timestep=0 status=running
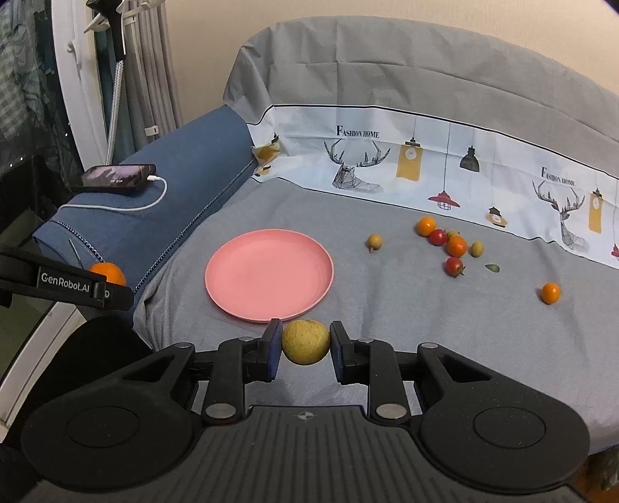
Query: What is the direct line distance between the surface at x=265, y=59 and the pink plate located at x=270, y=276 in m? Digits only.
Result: 0.625
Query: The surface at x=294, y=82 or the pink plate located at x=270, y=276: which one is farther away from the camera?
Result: surface at x=294, y=82
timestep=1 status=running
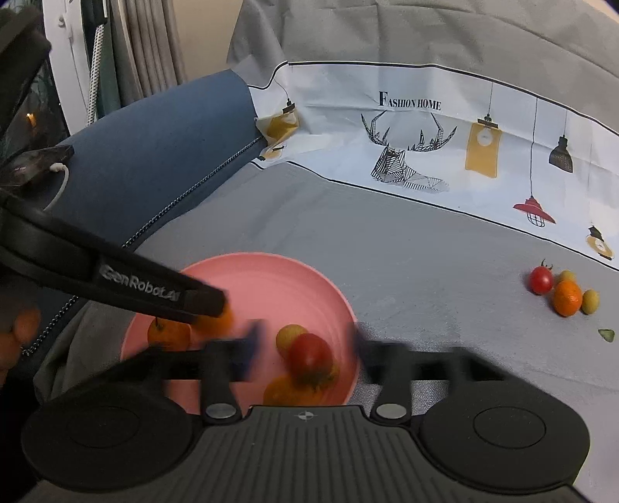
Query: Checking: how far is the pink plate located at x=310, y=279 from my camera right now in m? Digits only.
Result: 0.263
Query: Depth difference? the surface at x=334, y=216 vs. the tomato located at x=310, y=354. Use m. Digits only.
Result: 0.184
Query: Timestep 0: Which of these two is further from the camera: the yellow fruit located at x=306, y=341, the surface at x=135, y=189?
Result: surface at x=135, y=189
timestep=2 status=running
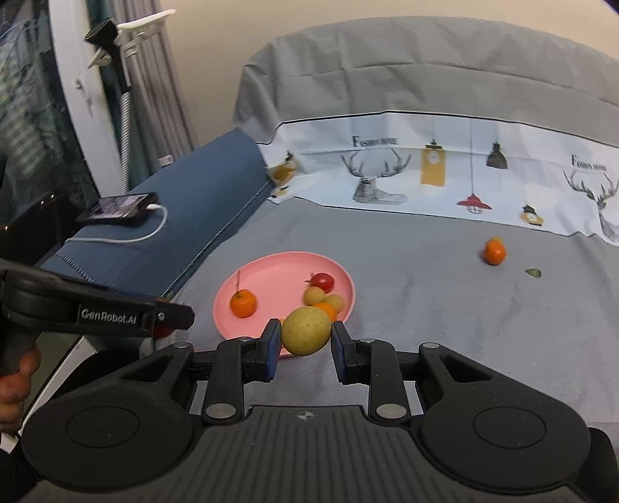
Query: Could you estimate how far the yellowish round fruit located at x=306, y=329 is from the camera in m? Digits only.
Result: 0.129
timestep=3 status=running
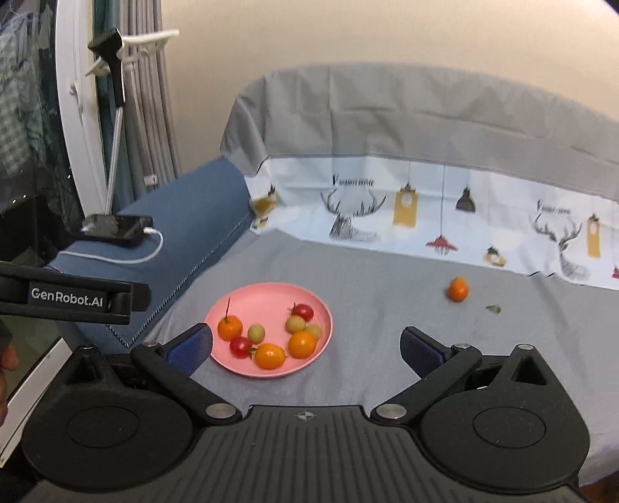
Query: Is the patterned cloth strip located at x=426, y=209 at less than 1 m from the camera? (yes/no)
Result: Yes.
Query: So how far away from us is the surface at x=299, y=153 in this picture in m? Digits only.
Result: 0.758
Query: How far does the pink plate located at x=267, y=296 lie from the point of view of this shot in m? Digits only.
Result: 0.504
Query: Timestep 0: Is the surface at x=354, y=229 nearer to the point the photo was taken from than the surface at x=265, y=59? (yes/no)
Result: Yes.
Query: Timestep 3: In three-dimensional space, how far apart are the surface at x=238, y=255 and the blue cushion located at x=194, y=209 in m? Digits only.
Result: 0.137
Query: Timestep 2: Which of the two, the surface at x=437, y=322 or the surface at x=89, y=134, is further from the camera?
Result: surface at x=89, y=134
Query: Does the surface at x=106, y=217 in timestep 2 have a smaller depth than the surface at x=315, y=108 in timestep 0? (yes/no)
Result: Yes.
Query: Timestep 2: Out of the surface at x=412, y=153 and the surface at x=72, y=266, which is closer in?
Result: surface at x=72, y=266
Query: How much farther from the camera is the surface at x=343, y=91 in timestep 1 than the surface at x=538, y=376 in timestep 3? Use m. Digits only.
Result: 0.421
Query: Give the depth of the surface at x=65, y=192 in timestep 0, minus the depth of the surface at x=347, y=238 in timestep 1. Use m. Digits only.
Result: 1.119
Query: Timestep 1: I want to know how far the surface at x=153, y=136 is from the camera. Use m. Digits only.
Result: 0.310
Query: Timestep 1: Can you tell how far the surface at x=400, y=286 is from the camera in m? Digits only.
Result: 0.279
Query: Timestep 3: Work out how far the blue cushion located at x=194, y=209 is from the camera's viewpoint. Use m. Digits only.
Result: 0.554
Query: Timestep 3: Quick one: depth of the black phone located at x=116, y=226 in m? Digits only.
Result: 0.409
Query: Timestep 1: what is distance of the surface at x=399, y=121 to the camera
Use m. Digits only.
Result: 0.468
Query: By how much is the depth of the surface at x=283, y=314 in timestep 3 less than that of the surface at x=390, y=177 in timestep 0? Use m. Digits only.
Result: 0.225
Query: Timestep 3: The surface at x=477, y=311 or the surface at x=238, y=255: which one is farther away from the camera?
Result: surface at x=238, y=255
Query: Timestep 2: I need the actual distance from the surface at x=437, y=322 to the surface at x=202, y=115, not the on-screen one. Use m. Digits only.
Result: 1.114
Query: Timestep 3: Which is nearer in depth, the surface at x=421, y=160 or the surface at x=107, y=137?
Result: surface at x=421, y=160
